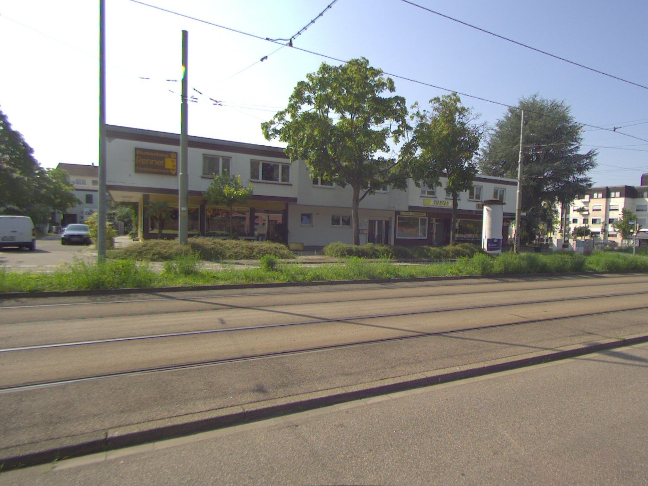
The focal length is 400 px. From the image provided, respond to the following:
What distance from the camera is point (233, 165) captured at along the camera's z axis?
90.2 feet

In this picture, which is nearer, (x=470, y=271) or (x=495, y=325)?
(x=495, y=325)

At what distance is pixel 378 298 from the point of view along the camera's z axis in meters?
9.29

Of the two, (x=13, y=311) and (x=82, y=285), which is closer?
(x=13, y=311)

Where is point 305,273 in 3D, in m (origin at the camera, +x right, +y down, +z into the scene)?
(-0.52, 0.86, 11.45)

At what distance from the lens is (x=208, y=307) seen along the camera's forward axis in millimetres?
8055

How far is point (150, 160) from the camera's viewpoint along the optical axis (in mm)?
25129

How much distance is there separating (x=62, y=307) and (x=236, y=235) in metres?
17.9

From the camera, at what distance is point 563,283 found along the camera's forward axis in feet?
42.1

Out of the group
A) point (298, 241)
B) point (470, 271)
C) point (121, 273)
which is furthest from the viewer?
point (298, 241)

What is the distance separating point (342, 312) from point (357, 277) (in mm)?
4215

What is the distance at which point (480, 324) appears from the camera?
6947 mm

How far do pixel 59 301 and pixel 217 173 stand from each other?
64.6 ft

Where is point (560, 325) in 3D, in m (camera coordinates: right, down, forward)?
(4.28, 1.42, 6.93)

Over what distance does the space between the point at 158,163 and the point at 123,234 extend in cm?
2219

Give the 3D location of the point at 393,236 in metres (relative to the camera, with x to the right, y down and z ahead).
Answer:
(6.28, -0.54, 35.86)

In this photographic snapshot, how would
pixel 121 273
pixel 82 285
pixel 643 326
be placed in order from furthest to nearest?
pixel 121 273, pixel 82 285, pixel 643 326

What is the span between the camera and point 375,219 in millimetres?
35354

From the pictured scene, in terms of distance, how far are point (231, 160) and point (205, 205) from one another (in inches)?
146

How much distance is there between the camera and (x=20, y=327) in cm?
633

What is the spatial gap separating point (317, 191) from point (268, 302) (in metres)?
22.1

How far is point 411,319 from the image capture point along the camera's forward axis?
717cm

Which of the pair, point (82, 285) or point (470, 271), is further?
point (470, 271)
